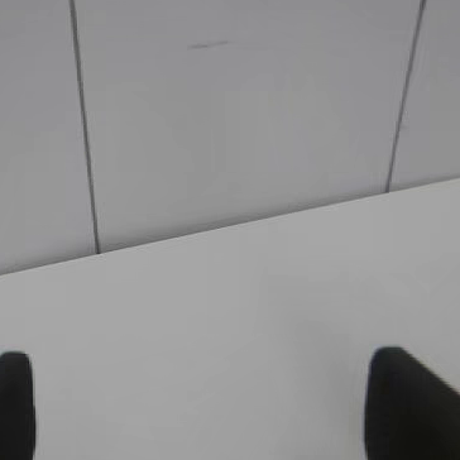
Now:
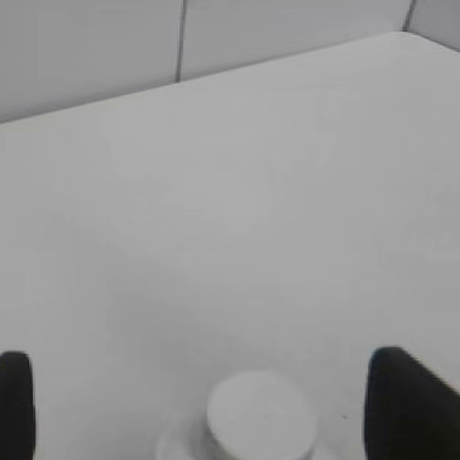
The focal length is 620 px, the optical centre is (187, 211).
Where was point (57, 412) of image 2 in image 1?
[284, 454]
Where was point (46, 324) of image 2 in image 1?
[276, 388]
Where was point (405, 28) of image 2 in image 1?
out of view
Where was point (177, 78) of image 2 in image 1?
[387, 188]
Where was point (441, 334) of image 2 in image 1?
out of view
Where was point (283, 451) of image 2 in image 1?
out of view
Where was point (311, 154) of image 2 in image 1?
out of view
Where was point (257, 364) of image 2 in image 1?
hidden
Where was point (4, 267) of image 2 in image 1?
[247, 340]
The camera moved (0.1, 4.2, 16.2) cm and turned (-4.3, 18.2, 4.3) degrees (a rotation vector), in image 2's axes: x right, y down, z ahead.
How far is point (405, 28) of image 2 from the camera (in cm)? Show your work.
Same point in image 1: out of view, so can't triangulate
Depth by eye ≈ 85.1 cm
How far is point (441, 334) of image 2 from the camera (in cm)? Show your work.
Same point in image 1: out of view, so can't triangulate
Depth by eye ≈ 40.5 cm
